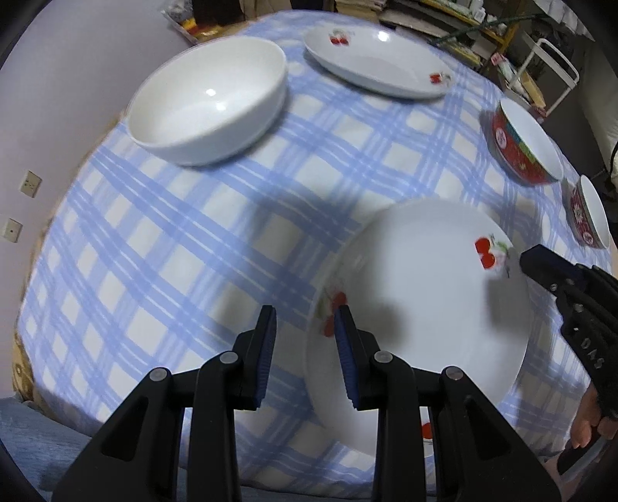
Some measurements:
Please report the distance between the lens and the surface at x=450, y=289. Looks like 0.155 metres.
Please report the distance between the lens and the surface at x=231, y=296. Looks like 0.156 metres.
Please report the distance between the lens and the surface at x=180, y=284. Looks like 0.157 metres.
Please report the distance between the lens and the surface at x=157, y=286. Looks like 0.155 metres.
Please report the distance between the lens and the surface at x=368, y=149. Looks like 0.183 metres.
